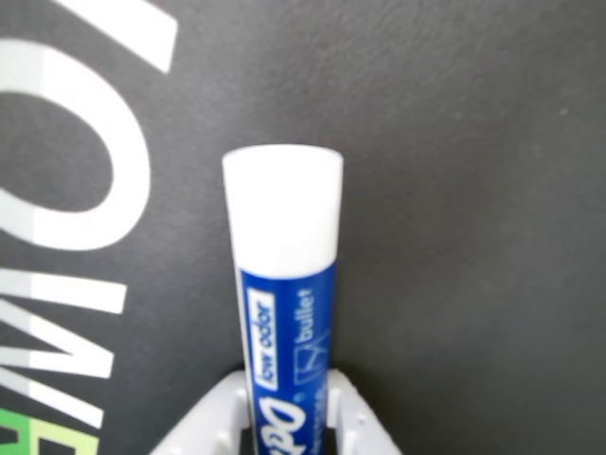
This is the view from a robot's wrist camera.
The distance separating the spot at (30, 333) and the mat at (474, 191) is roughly 10.5 cm.
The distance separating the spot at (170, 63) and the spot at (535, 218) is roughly 7.5 cm.
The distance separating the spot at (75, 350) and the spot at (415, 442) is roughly 9.6 cm.
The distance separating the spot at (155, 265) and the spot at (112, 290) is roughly 1.2 cm.
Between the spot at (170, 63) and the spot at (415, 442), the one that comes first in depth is the spot at (170, 63).
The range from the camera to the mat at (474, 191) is 6.5 cm.
